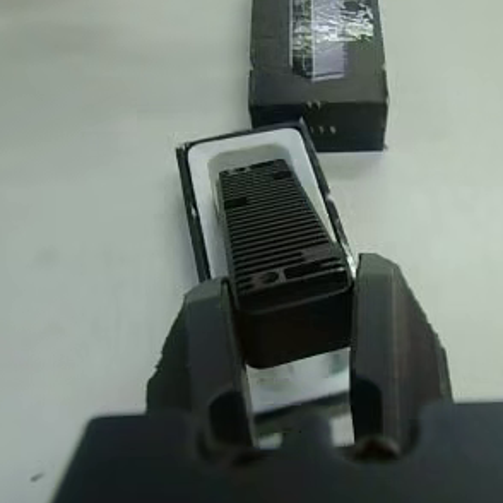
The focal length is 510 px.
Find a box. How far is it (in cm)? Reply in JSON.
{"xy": [319, 45], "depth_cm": 20.4}
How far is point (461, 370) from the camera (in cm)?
16.9
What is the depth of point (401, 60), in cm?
23.8
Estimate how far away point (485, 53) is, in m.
0.24
